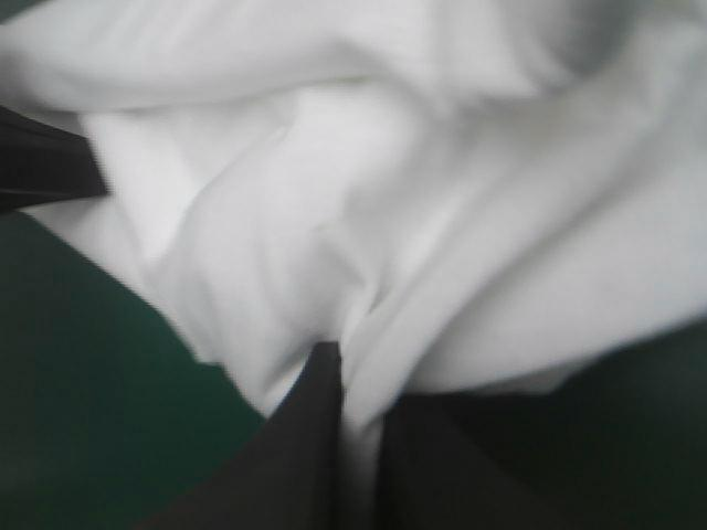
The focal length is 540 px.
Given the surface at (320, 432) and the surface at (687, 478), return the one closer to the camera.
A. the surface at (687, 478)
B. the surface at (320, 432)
B
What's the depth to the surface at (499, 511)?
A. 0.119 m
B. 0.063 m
B
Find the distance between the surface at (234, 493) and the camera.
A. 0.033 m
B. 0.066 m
B
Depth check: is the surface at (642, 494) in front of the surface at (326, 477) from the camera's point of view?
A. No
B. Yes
A
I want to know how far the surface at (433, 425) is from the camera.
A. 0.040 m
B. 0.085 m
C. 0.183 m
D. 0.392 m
B
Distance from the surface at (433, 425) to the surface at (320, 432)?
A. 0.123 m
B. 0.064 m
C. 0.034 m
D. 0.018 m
D
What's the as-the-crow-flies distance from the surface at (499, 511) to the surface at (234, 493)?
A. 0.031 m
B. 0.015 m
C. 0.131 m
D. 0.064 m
A
